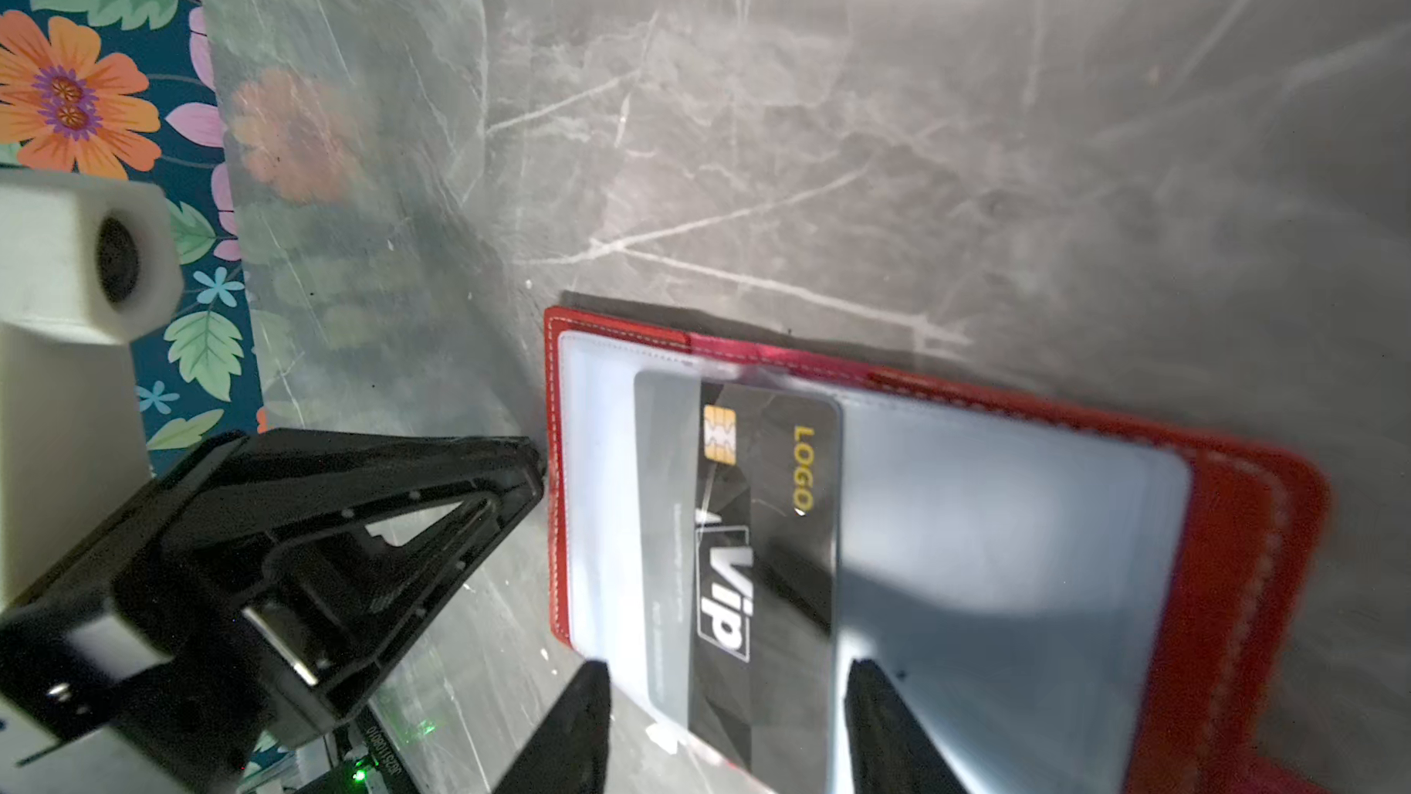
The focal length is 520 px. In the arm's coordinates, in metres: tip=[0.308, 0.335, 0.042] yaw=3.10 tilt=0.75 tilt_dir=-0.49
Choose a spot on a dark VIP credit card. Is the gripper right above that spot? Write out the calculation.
Dark VIP credit card: at (748, 638)
Where the gripper would land: (785, 627)
Gap right in the picture ≈ -0.010 m
Gap up in the picture ≈ -0.006 m
Picture right, in the arm's axes = (cos(yaw), sin(yaw)) = (cos(3.10), sin(3.10)) = (-0.999, 0.042)
Picture up, in the arm's axes = (-sin(yaw), cos(yaw)) = (-0.042, -0.999)
Move = gap right * picture right + gap up * picture up = -0.010 * (-0.999, 0.042) + (-0.006) * (-0.042, -0.999) = (0.010, 0.006) m
Goal = tip + move = (0.308, 0.335) + (0.010, 0.006) = (0.318, 0.341) m
Length of the move = sqrt(0.010^2 + 0.006^2) = 0.012 m
Lined up (within 0.02 m)? 0.012 < 0.02, so yes
